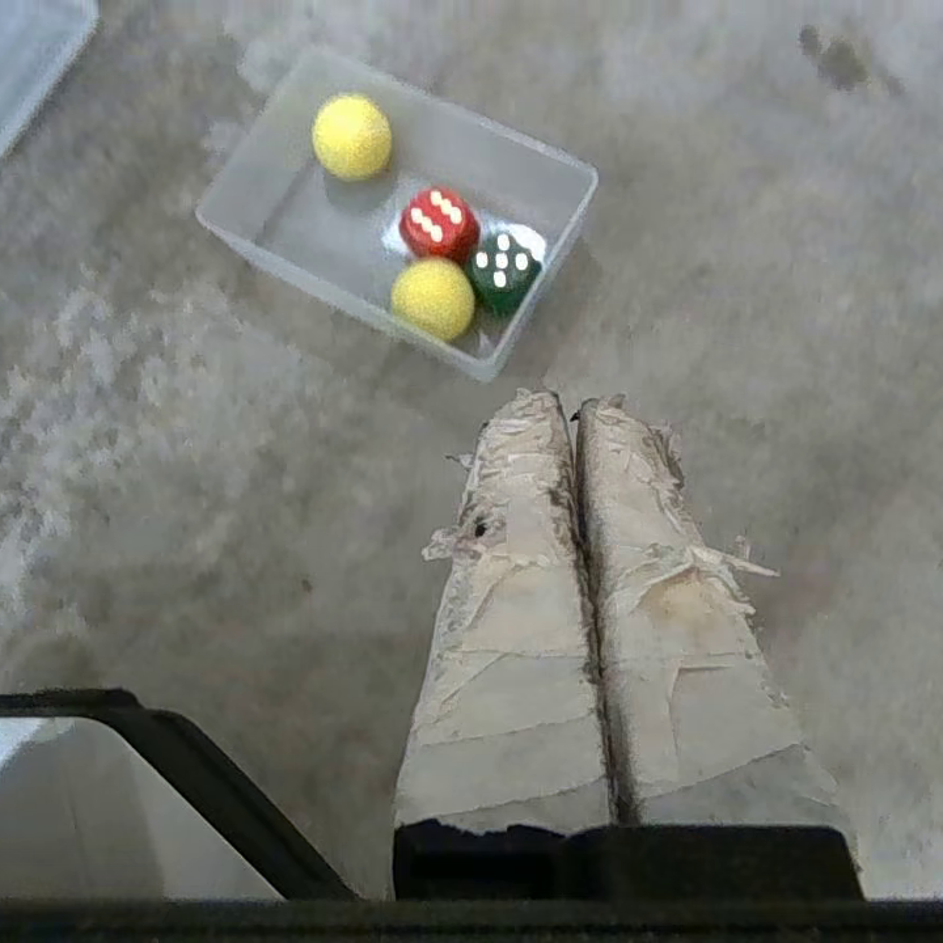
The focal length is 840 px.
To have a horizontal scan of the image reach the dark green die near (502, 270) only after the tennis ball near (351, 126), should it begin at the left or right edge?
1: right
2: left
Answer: 2
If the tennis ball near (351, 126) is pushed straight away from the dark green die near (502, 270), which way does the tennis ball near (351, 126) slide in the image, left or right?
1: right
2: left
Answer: 2
